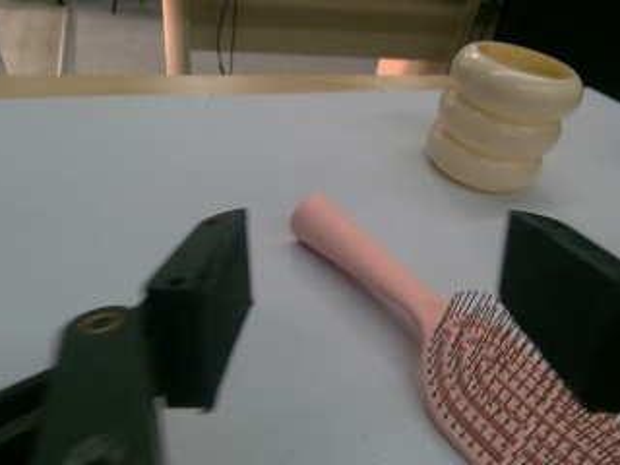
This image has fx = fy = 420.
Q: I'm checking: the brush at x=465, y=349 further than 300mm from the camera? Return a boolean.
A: False
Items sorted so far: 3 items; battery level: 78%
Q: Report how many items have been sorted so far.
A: 3 items.
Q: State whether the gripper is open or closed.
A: Open.
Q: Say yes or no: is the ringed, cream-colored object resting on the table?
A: Yes.
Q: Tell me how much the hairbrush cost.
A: Can't tell from the photo.
